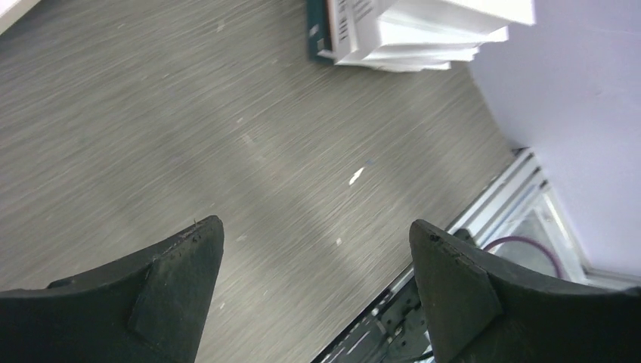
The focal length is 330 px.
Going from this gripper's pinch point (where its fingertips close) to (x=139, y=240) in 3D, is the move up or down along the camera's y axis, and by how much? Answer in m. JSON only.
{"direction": "down", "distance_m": 0.041}

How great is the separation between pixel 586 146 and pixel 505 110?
132 mm

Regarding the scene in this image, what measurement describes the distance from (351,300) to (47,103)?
1.305 ft

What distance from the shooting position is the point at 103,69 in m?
0.331

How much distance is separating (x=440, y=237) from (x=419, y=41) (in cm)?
25.5

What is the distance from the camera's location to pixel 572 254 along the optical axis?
60.9cm

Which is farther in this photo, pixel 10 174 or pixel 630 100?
pixel 630 100

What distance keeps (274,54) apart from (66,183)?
0.865ft

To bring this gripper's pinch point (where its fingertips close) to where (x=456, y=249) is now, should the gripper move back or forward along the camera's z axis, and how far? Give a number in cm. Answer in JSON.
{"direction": "back", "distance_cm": 4.9}

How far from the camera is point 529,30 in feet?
1.534

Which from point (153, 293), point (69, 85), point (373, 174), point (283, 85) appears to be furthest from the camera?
point (373, 174)

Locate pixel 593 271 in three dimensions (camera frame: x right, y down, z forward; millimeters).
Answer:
(525, 169, 619)

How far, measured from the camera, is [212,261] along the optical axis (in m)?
0.134

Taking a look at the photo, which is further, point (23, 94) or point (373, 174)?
point (373, 174)

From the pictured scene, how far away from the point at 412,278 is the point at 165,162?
354 millimetres

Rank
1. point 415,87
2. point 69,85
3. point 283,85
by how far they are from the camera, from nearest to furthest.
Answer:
1. point 69,85
2. point 283,85
3. point 415,87

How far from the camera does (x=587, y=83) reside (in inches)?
17.86

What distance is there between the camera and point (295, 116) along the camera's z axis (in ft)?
1.347

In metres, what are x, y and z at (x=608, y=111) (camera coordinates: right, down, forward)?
(0.407, -0.102, 0.457)

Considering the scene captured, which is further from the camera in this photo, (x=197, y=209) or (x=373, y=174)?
(x=373, y=174)

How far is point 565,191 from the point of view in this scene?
579mm

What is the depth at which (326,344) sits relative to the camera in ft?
1.344

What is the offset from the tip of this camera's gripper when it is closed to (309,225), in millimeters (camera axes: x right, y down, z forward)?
(-11, 35, 260)

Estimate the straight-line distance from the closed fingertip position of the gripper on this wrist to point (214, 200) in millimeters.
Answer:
247

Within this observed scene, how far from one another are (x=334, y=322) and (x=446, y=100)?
36.9 centimetres

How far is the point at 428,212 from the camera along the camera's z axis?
0.484 metres

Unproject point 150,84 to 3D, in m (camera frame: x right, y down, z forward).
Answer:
(-0.182, -0.106, 0.347)
